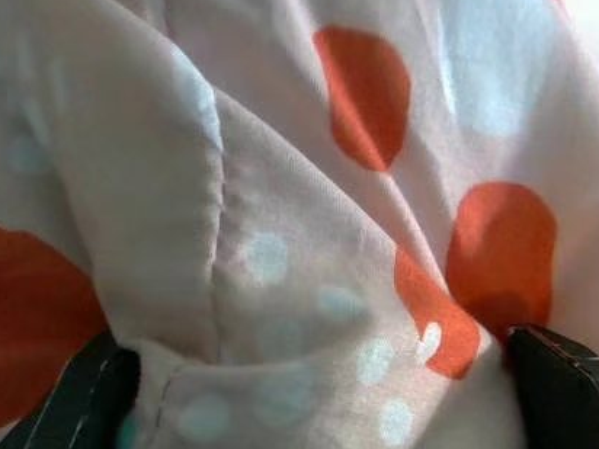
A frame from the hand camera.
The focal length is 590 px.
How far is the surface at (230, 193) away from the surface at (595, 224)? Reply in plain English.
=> Best guess: 0.065m.
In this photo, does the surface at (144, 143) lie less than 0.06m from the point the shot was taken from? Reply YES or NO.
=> NO.
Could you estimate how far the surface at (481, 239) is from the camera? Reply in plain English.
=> 0.103m.
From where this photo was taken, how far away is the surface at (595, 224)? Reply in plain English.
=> Roughly 0.106m from the viewpoint.
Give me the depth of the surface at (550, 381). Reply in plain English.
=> It's 0.090m away.
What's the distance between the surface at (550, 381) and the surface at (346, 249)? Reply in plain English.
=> Around 0.037m, point to point.
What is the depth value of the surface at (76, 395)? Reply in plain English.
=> It's roughly 0.075m from the lens.
